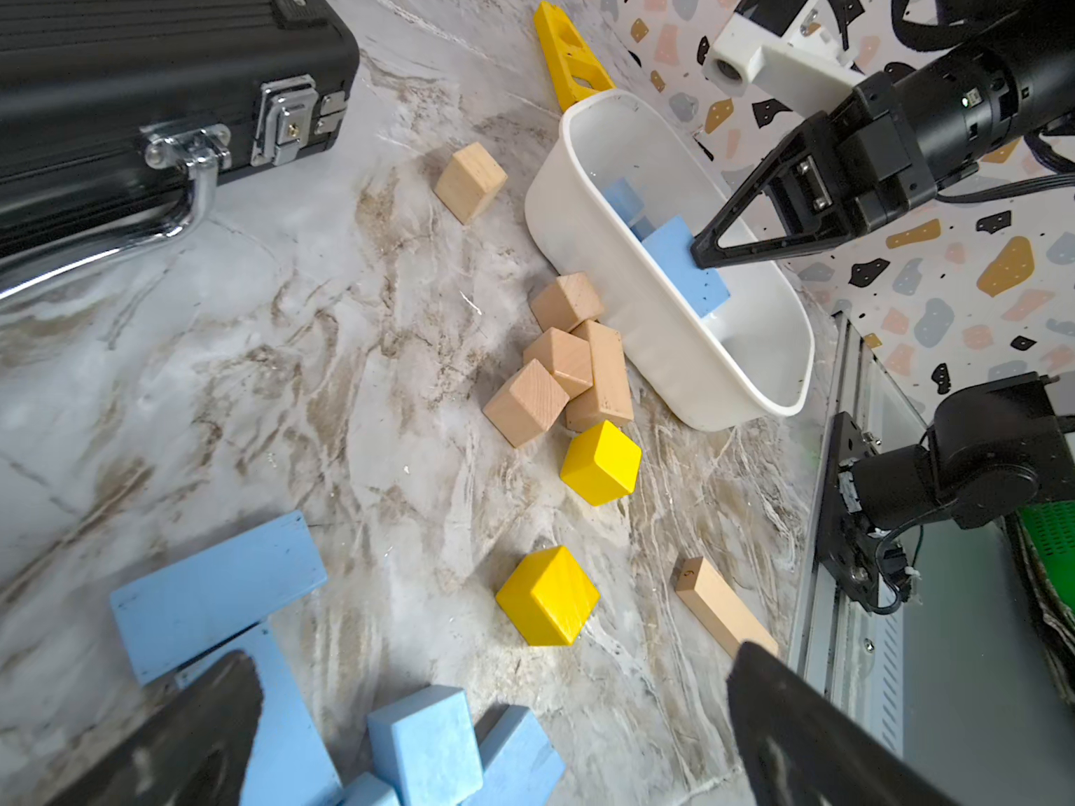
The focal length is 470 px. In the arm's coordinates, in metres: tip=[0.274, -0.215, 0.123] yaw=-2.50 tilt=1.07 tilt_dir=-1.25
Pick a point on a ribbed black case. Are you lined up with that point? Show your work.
Ribbed black case: at (4, 75)
Where the gripper would land if lowered vertically: (342, 678)
Offset right in the image ~ -0.139 m
Offset up in the image ~ 0.141 m
Image right, in the arm's axes = (cos(yaw), sin(yaw)) = (cos(-2.50), sin(-2.50)) = (-0.801, -0.598)
Image up, in the arm's axes = (-sin(yaw), cos(yaw)) = (0.598, -0.801)
Move = offset right * image right + offset up * image up = -0.139 * (-0.801, -0.598) + 0.141 * (0.598, -0.801) = (0.196, -0.030) m
Target = tip + move = (0.274, -0.215) + (0.196, -0.030) = (0.470, -0.245) m
Length of the move = sqrt(0.196**2 + (-0.030)**2) = 0.198 m
Lined up (within 0.02 m)? 0.198 >= 0.02, so no
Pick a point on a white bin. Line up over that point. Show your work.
White bin: at (727, 363)
Where the gripper would land if lowered vertically: (342, 678)
Offset right in the image ~ 0.196 m
Offset up in the image ~ 0.162 m
Image right, in the arm's axes = (cos(yaw), sin(yaw)) = (cos(-2.50), sin(-2.50)) = (-0.801, -0.598)
Image up, in the arm's axes = (-sin(yaw), cos(yaw)) = (0.598, -0.801)
Move = offset right * image right + offset up * image up = 0.196 * (-0.801, -0.598) + 0.162 * (0.598, -0.801) = (-0.060, -0.247) m
Target = tip + move = (0.274, -0.215) + (-0.060, -0.247) = (0.214, -0.462) m
Length of the move = sqrt((-0.060)**2 + (-0.247)**2) = 0.254 m
Lined up to begin with (within 0.02 m)? 0.254 >= 0.02, so no
